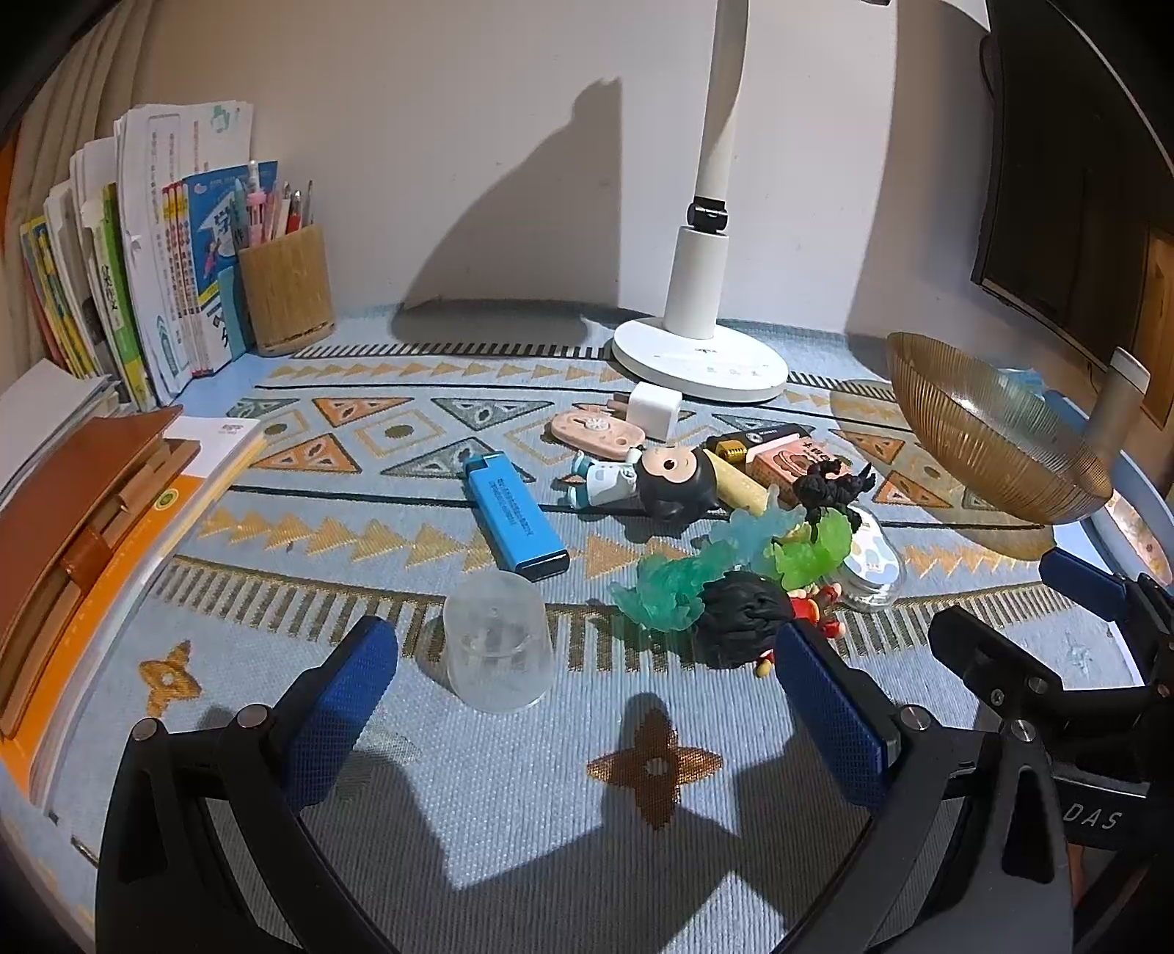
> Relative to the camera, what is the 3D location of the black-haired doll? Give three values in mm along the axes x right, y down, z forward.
(55, 44, 146)
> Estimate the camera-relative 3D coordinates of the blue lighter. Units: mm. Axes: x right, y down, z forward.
(-29, 12, 198)
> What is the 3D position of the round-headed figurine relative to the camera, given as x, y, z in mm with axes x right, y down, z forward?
(35, -6, 199)
